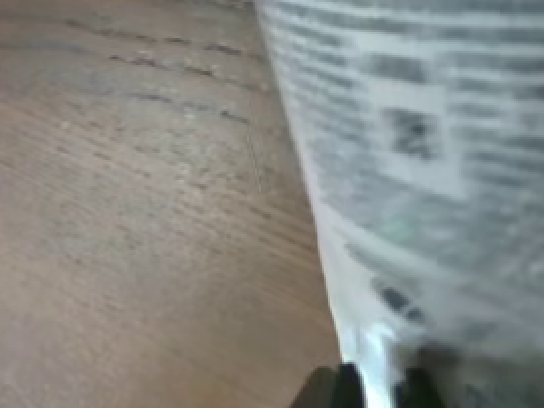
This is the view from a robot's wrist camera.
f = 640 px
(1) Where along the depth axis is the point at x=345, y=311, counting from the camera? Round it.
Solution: 0.11 meters, roughly.
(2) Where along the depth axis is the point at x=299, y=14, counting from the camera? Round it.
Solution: 0.09 meters, roughly.
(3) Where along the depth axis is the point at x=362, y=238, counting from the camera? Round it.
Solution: 0.10 meters, roughly.
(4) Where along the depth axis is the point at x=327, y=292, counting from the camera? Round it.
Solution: 0.12 meters, roughly.
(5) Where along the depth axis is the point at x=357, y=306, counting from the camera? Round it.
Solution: 0.11 meters, roughly.
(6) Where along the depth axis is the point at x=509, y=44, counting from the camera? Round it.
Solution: 0.07 meters, roughly.
